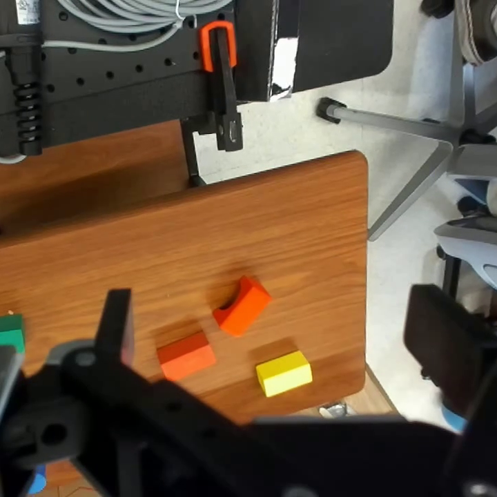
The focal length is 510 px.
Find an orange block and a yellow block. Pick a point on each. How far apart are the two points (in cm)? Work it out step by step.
Orange block: at (184, 356), depth ≈ 57.4 cm
Yellow block: at (286, 371), depth ≈ 62.4 cm
Difference across the image ≈ 12.8 cm
Depth difference = 62.4 - 57.4 = 5.0 cm
Total distance = √(difference across the image² + depth difference²) = √(12.8² + 5.0²) = 13.7 cm
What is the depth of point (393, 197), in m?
1.505
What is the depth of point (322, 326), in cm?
62.7
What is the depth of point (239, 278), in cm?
57.4
